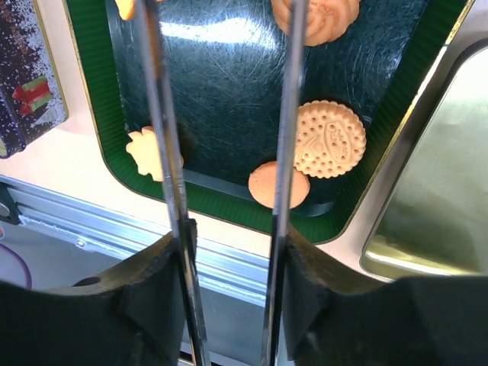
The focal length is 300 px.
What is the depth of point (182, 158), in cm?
22.8
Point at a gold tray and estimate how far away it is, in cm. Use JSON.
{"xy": [434, 191], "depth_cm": 18.6}
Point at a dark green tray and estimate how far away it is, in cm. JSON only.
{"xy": [229, 91], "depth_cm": 18.2}
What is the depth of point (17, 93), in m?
0.190
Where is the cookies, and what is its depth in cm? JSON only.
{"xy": [329, 139], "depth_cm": 16.9}
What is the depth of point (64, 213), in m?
0.340
